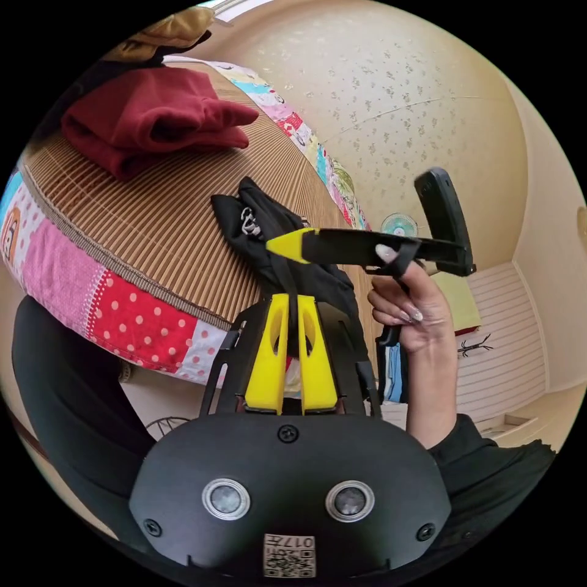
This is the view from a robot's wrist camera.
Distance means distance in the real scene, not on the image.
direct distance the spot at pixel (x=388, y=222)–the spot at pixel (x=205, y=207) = 2090 mm
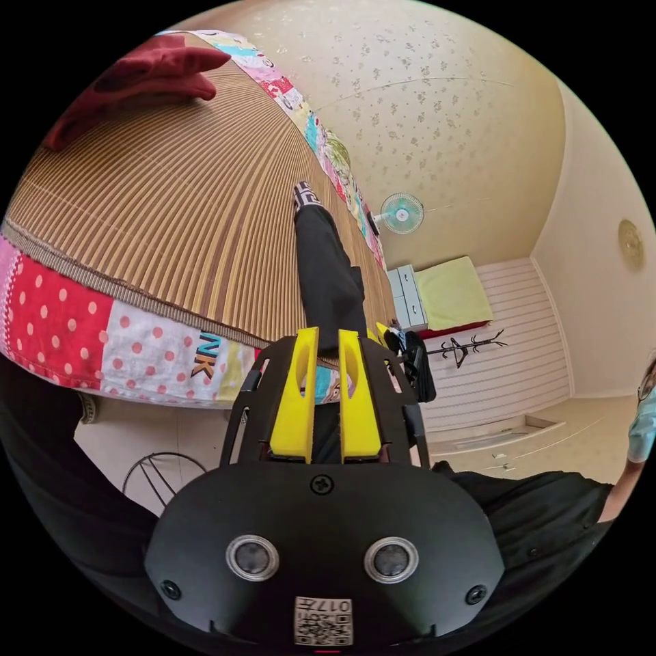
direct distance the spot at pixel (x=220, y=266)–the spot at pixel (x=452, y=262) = 3535 mm
